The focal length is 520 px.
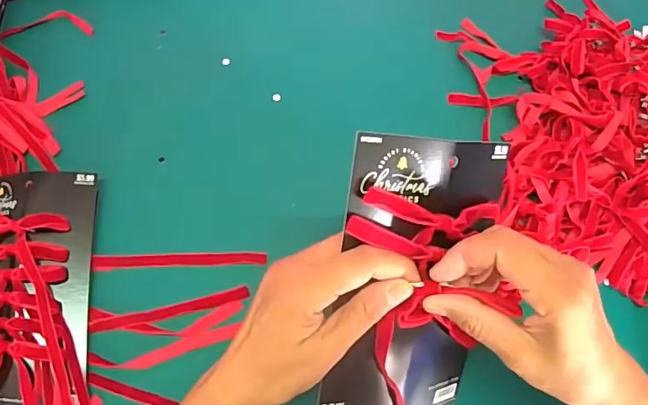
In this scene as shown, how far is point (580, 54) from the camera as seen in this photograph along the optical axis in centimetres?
43.8

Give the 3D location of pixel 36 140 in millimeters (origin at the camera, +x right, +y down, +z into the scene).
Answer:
(-262, -63, 422)

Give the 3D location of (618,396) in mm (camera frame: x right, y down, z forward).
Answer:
(172, 108, 250)

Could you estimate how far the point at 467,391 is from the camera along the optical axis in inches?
14.67

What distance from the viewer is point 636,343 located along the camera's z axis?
396 mm

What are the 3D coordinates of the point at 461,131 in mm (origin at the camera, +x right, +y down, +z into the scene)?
(125, -67, 461)

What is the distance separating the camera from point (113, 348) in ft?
1.22

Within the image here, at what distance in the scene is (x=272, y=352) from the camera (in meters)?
0.27

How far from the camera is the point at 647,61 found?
1.396ft

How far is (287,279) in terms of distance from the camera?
28.0cm

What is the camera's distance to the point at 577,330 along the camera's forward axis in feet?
0.77

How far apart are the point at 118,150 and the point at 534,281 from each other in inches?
13.94

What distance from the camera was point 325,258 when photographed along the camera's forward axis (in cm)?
28.5
